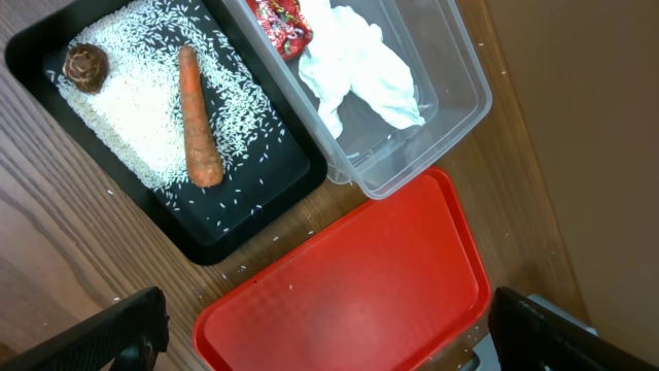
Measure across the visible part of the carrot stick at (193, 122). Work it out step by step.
Physical span ≈ 13.0 cm
Edges: (179, 62), (209, 186)
Apparent span = √((209 − 179)² + (186 − 62)²) = 128 px
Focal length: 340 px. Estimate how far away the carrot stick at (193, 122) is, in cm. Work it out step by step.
Depth = focal length × physical span ÷ apparent span = 340 × 13.0 ÷ 128 = 34.5 cm
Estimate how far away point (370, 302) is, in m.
0.49
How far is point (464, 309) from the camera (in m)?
0.57
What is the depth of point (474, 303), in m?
0.57
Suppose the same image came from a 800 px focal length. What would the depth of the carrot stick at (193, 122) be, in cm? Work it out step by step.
Depth = focal length × physical span ÷ apparent span = 800 × 13.0 ÷ 128 = 81.2 cm
